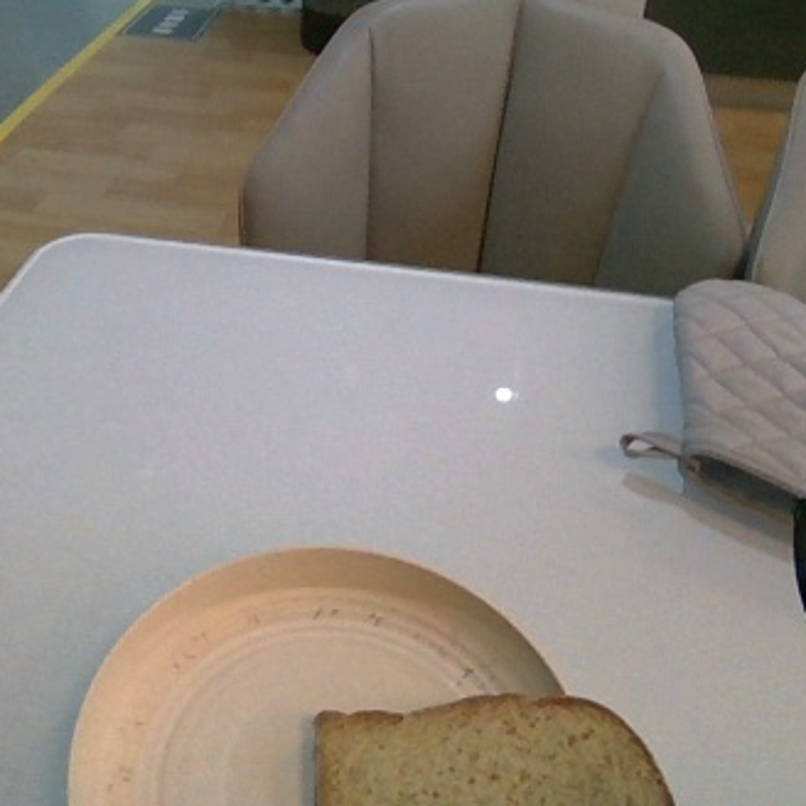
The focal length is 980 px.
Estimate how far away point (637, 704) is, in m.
0.474
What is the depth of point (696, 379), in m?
0.661
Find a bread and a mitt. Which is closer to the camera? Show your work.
Bread: pixel (497, 785), depth ~ 38.8 cm
Mitt: pixel (780, 396), depth ~ 64.5 cm
Comparison: 38.8 < 64.5
Answer: bread
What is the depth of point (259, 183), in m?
0.912
